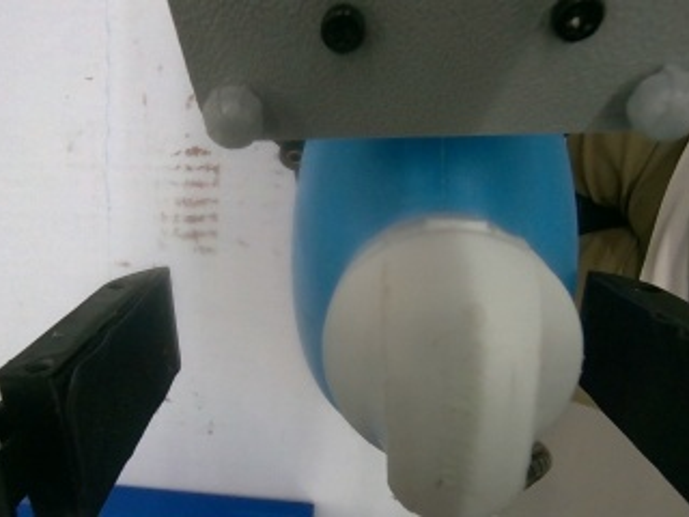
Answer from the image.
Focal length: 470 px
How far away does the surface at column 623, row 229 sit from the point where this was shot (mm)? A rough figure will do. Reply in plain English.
Close to 467 mm.
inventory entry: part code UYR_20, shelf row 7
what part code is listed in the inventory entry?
UYR_20
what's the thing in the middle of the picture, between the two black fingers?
a blue bottle with a white top
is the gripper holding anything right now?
no, nothing
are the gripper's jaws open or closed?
the gripper is open.
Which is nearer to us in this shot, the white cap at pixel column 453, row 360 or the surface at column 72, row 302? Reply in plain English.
That would be the white cap at pixel column 453, row 360.
